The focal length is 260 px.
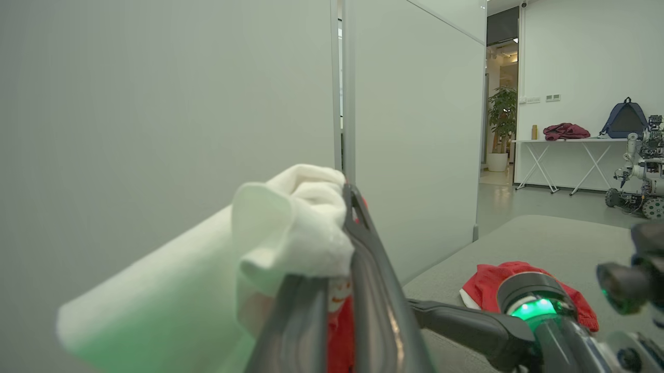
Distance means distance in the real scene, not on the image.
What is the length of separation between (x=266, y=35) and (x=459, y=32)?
37.15 inches

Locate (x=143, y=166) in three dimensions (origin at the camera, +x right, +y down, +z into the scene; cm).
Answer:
(-35.4, -2.1, 46.5)

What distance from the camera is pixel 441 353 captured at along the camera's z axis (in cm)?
46.2

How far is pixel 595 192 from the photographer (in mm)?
3160

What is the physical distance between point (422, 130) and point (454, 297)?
0.659m

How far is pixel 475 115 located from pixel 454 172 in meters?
0.341

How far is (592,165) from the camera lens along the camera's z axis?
3.089 m

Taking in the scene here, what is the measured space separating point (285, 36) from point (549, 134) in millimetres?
4079

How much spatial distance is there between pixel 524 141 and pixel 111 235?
4569 millimetres

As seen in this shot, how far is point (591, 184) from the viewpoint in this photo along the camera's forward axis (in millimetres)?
3135

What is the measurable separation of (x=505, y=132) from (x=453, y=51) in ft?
13.223

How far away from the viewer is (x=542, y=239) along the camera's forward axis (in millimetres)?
853

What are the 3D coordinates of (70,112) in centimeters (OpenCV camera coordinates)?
(-42.5, -10.6, 38.9)

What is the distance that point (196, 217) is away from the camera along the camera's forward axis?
53.4cm

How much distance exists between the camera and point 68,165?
0.395 meters

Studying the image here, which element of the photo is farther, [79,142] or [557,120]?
[557,120]

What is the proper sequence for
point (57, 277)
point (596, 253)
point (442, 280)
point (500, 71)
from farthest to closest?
point (500, 71) → point (596, 253) → point (442, 280) → point (57, 277)

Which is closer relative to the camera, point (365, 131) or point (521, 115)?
point (365, 131)

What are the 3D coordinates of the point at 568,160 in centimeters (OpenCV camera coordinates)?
(318.1, -23.2, 330.1)

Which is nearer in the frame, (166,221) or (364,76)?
(166,221)

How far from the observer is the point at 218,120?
54.6 cm

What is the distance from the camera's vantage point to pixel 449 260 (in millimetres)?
745

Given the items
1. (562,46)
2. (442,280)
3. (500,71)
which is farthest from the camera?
(500,71)
